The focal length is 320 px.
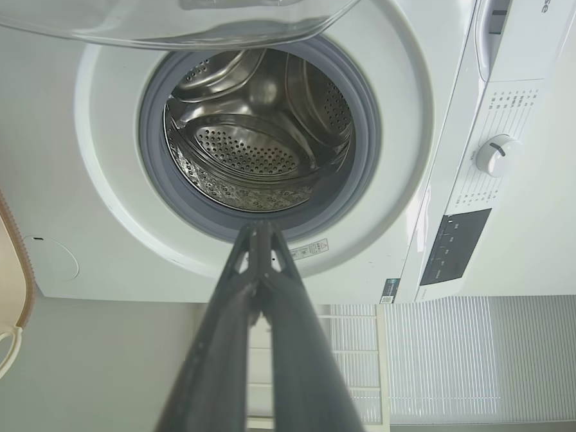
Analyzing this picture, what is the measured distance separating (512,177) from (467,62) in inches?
9.19

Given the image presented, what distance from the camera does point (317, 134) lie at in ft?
2.675

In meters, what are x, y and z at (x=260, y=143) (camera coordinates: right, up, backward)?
(-0.076, 0.194, -0.842)

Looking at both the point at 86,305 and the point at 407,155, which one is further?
the point at 86,305

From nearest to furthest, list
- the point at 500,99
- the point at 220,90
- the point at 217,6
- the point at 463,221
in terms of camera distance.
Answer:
the point at 217,6 < the point at 500,99 < the point at 463,221 < the point at 220,90

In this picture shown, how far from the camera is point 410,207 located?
1.649 ft

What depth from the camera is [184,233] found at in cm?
53.6

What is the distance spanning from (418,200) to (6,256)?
60.8 cm

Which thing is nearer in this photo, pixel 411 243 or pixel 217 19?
pixel 217 19

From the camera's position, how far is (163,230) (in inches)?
20.86

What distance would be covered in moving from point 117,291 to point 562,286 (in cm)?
92.0

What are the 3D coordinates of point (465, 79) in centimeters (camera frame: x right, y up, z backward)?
(22.0, 17.0, -40.0)

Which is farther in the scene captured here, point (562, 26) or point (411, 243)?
point (411, 243)

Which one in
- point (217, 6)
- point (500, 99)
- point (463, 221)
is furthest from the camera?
point (463, 221)

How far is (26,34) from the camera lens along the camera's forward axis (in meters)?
0.339

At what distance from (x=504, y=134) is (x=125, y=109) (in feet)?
1.729

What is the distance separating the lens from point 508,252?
62.1 cm

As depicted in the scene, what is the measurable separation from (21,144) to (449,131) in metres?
0.600

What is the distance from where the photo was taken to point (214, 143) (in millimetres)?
837

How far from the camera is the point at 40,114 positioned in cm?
39.7

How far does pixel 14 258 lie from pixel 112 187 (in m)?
0.167

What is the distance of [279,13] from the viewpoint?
0.368 metres

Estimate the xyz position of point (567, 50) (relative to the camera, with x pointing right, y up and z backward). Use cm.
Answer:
(36.4, 21.6, -41.5)
